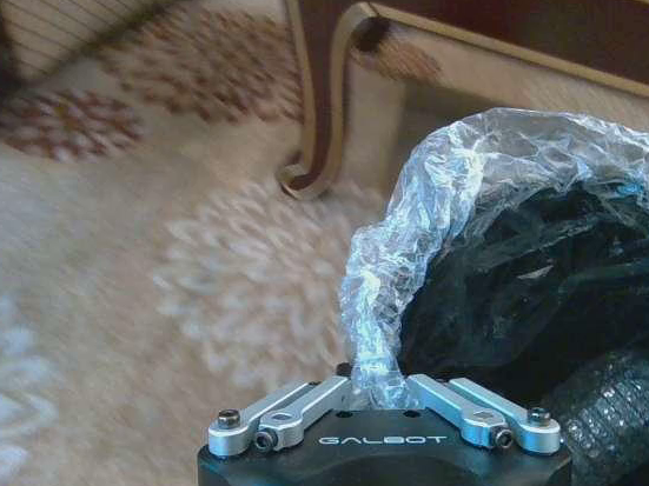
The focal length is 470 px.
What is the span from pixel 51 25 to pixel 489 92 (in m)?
1.044

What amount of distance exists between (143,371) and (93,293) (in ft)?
0.440

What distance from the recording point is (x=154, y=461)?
464 mm

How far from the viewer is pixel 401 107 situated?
3.691 feet

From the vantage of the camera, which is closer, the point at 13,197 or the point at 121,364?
the point at 121,364

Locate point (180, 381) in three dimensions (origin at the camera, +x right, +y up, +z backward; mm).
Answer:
(-162, -159, -531)

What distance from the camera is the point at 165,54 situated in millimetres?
1088

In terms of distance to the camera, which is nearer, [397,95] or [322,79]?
[322,79]

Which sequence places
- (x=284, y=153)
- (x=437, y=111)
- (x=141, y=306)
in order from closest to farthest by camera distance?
(x=141, y=306) < (x=284, y=153) < (x=437, y=111)

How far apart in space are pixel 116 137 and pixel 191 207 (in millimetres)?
224

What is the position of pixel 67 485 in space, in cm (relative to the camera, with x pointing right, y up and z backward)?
(-24.1, -22.8, -43.7)

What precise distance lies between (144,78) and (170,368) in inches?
27.27

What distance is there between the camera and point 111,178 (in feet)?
2.489

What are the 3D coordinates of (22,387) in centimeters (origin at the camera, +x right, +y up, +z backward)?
(-31.7, -15.3, -49.6)

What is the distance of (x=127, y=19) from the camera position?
3.504 ft

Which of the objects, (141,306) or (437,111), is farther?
(437,111)

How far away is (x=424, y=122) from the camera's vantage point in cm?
109.3

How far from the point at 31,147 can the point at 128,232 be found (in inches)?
9.96

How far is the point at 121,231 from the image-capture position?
0.682m

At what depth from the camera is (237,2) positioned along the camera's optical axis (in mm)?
1403

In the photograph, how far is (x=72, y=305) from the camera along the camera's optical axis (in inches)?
22.83

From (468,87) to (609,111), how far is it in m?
0.472

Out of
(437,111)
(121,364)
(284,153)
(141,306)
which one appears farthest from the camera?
(437,111)
